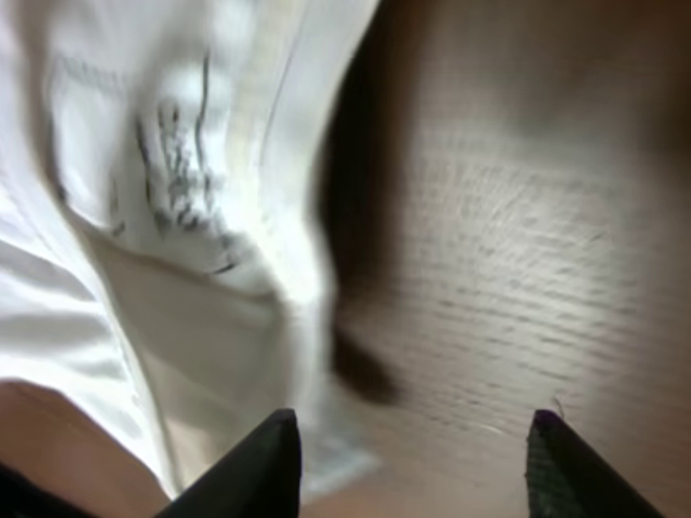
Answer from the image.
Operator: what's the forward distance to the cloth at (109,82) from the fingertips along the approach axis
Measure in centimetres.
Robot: 8.0 centimetres
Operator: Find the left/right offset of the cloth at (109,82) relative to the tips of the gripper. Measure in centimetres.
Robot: left: 8.2 centimetres
